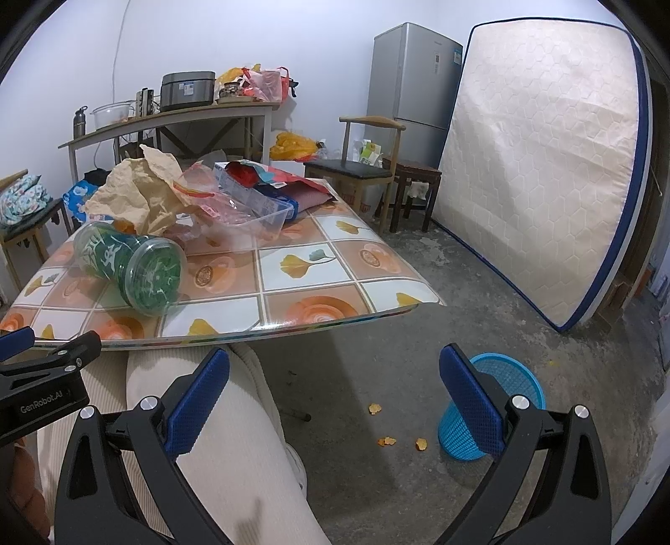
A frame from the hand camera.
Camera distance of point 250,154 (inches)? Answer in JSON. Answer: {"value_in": 66.6}
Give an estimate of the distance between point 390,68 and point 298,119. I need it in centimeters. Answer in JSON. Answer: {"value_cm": 97.1}
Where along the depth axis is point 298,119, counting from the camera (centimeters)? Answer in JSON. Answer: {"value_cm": 207.6}
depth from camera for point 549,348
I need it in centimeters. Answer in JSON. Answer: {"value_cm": 83.8}
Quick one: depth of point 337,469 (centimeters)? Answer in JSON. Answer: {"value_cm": 48.9}
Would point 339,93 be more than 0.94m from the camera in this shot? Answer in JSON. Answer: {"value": true}
